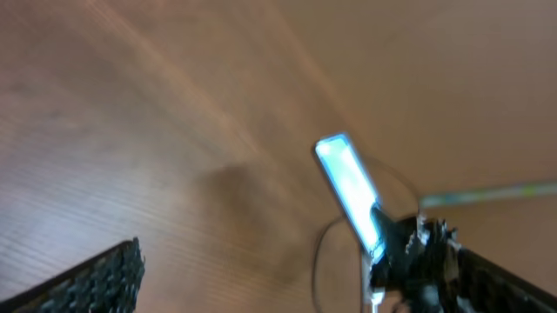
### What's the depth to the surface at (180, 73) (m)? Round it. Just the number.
0.42

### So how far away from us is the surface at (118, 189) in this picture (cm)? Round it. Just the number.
32

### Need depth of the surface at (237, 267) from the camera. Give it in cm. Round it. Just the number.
42

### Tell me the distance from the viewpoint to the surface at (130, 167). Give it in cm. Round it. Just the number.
34

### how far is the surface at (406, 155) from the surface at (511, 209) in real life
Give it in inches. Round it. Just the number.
15

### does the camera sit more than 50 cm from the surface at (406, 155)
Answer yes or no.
Yes

